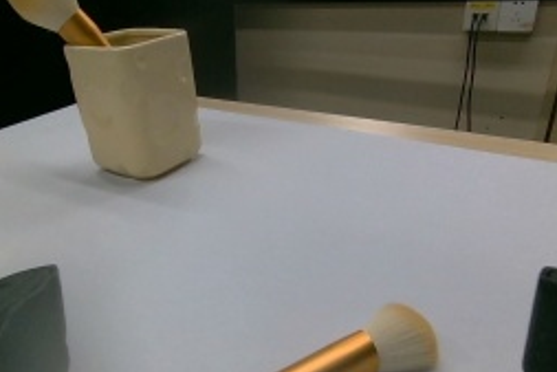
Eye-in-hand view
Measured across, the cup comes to ten centimetres.
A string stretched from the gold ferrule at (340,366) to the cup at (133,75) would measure twenty-seven centimetres.
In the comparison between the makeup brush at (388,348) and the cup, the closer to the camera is the makeup brush.
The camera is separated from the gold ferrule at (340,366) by nineteen centimetres.
